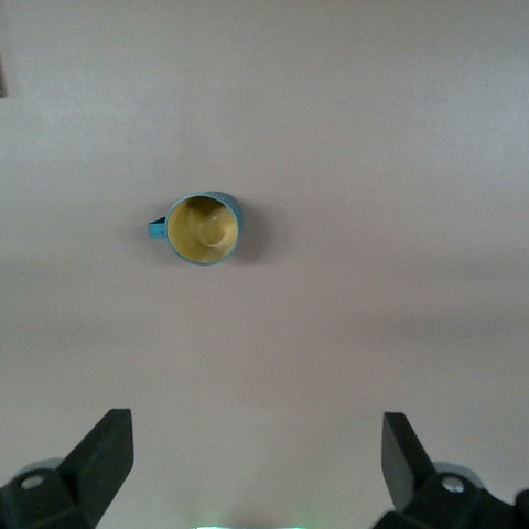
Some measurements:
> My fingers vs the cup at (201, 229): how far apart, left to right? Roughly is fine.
10 cm to the left
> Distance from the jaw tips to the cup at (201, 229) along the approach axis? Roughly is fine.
41 cm
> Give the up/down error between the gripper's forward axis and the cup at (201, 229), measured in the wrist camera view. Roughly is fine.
6 cm up
